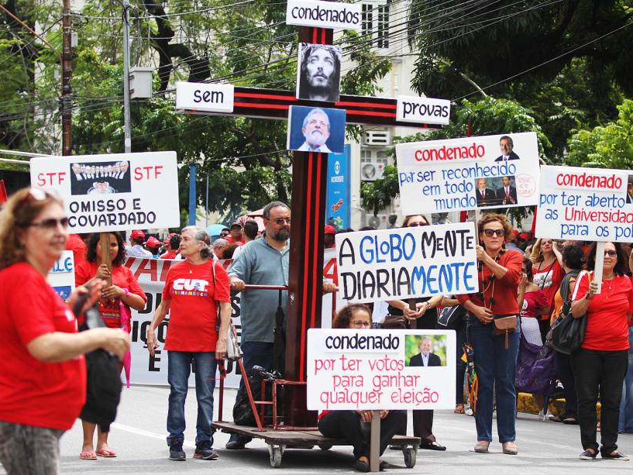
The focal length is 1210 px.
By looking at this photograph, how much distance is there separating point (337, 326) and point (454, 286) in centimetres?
108

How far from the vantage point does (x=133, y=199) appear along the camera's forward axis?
31.2ft

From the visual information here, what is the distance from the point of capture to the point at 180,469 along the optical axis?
8888 mm

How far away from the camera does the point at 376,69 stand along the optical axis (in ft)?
114

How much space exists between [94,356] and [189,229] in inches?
191

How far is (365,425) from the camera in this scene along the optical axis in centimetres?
912

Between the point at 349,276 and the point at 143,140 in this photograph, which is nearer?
the point at 349,276

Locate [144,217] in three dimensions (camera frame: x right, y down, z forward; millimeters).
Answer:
(-1354, -159, 9539)

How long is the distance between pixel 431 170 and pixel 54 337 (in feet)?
19.9

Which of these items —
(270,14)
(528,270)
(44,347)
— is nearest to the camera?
(44,347)

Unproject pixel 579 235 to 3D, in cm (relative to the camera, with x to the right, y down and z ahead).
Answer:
(224, -2, 1032)

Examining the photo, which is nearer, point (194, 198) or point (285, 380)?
point (285, 380)

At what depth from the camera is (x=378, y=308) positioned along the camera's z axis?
11.9 m

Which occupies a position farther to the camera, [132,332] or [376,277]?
[132,332]

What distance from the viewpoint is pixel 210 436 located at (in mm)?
9536

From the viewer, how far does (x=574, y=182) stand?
34.3 ft

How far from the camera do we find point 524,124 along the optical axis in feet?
87.9

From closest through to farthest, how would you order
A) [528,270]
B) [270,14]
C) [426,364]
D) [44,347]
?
[44,347] < [426,364] < [528,270] < [270,14]

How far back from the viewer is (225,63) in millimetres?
36828

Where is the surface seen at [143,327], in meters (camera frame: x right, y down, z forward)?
(-2.15, 1.12, 15.07)

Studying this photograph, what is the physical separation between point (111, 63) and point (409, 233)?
3282 centimetres

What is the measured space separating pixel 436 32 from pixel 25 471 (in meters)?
17.4

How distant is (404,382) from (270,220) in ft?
6.24
